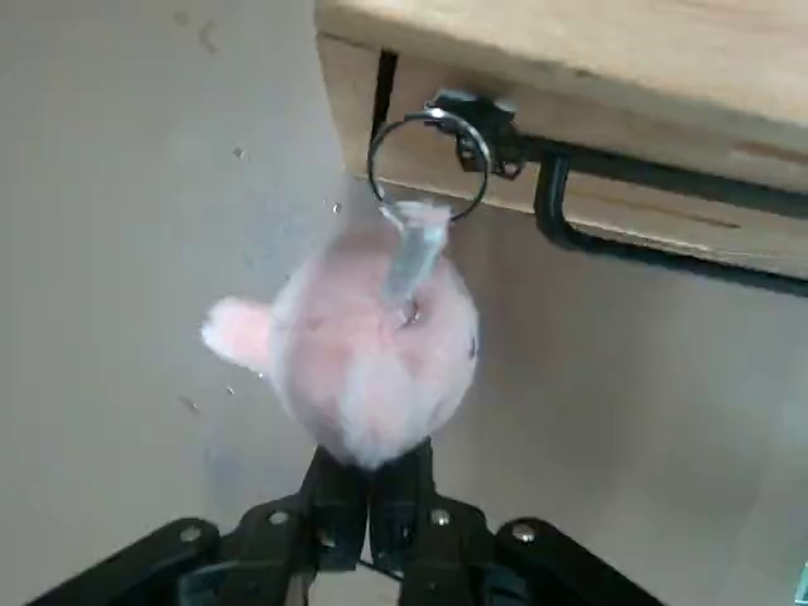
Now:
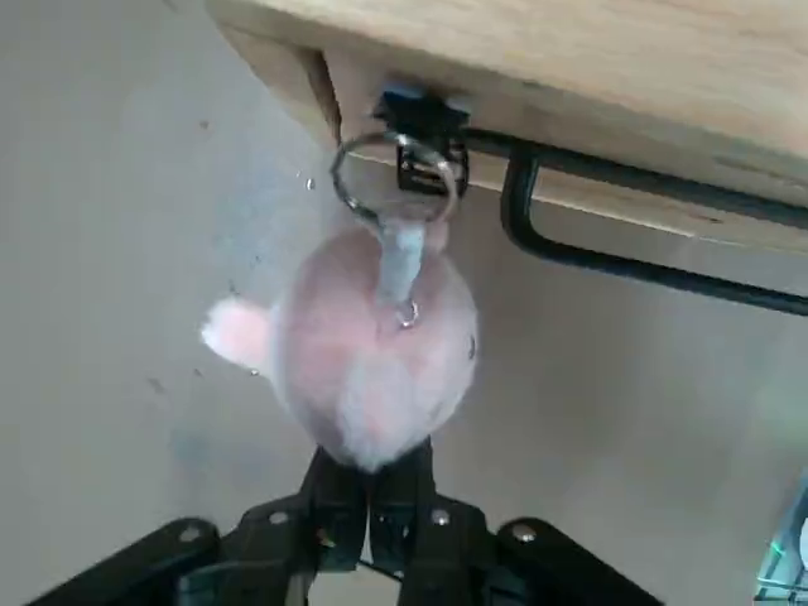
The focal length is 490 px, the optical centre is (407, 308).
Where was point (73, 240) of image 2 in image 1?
[112, 264]
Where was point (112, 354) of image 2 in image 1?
[145, 374]
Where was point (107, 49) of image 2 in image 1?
[151, 88]
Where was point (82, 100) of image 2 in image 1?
[126, 134]
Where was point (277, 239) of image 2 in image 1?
[304, 260]
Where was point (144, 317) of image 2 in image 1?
[177, 337]
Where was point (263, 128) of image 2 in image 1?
[292, 156]
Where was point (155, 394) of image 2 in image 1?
[186, 413]
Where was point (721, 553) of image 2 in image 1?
[753, 574]
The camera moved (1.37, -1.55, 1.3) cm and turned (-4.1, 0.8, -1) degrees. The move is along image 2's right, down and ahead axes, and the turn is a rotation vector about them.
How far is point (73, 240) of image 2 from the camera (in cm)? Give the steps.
In image 1: (112, 264)
Lens distortion: small
Without the rotation = (112, 264) rotated by (4.1, -0.8, 1) degrees = (101, 223)
Disparity in x = 101 - 73 = 28 px
Pixels from centre = 101 - 407 = -306 px
Depth = (focal length · move right - pixels from centre · move ahead) / disparity = (490 · 1.37 - (-306) · 1.3) / 28 = (671.3 - (-397.8)) / 28 = 1069.1 / 28 = 38.2 cm
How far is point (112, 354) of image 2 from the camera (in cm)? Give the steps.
In image 1: (145, 374)
Lens distortion: small
Without the rotation = (145, 374) rotated by (4.1, -0.8, 1) degrees = (137, 334)
Disparity in x = 137 - 112 = 25 px
Pixels from centre = 137 - 407 = -270 px
Depth = (focal length · move right - pixels from centre · move ahead) / disparity = (490 · 1.37 - (-270) · 1.3) / 25 = (671.3 - (-351)) / 25 = 1022.3 / 25 = 40.9 cm
